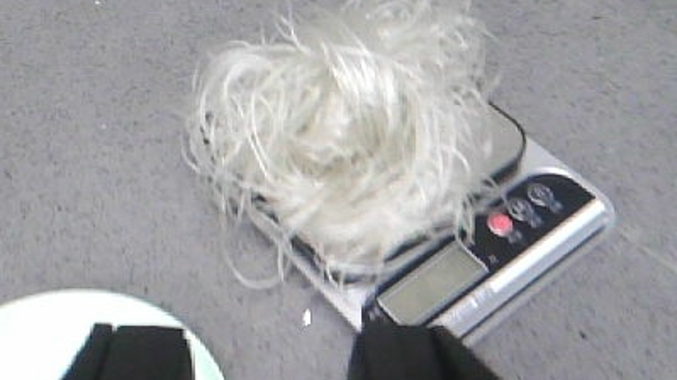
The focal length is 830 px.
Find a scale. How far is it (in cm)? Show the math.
Location: (457, 282)
Endpoints: (347, 316), (567, 166)
Apparent size = sqrt((567 - 347)^2 + (316 - 166)^2) = 266 px
Physical size ≈ 14.6 cm
Depth = focal length * physical size / apparent size = 830 * 14.6 / 266 = 45.6 cm
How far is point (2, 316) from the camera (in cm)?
44.1
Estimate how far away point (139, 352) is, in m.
0.11
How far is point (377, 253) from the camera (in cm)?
40.7
